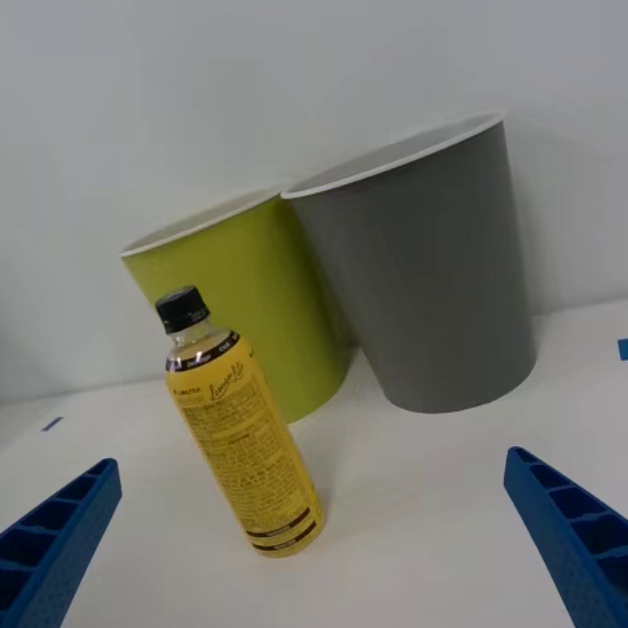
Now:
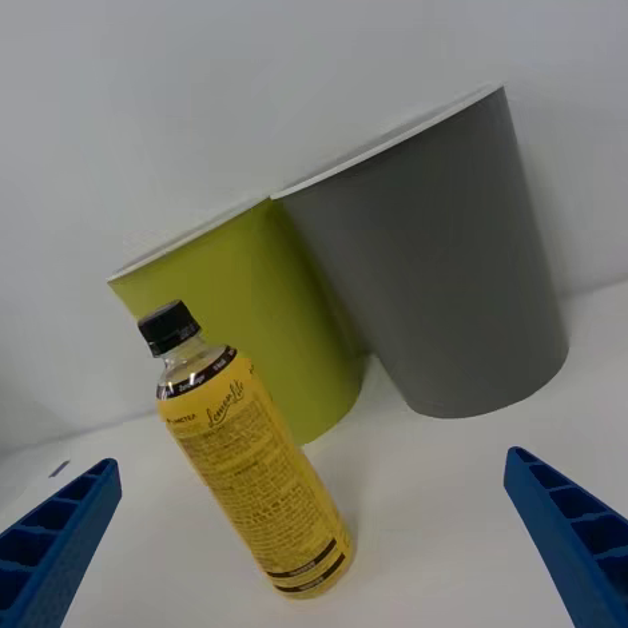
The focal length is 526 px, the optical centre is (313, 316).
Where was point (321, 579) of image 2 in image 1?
[294, 541]
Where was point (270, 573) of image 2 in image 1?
[249, 532]
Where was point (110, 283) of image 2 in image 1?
[123, 258]
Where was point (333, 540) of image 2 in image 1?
[307, 509]
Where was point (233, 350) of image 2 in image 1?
[236, 335]
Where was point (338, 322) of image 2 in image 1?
[331, 314]
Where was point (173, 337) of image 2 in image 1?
[185, 319]
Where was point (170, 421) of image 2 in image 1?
[176, 392]
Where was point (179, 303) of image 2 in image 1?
[193, 289]
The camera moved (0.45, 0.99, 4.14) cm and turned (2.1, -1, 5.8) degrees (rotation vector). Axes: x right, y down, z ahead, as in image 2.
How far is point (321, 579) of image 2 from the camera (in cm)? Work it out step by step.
In image 1: (294, 541)
Lens distortion: small
Corrected for the turn = (294, 541) rotated by (-2.1, 1, -5.8) degrees = (327, 564)
Parallax in y = 564 - 579 = -15 px
Pixels from centre = 564 - 316 = 248 px
Depth = (focal length * move down - pixels from centre * move ahead) / parallax = (526 * 0.99 - 248 * 4.14) / (-15) = (520.74 - 1026.72) / (-15) = -505.98 / (-15) = 33.7 cm
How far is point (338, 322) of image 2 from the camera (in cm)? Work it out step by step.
In image 1: (331, 314)
Lens distortion: small
Corrected for the turn = (331, 314) rotated by (-2.1, 1, -5.8) degrees = (341, 331)
Parallax in y = 331 - 322 = 9 px, too small to triangulate
Estimated depth: about 57.0 cm
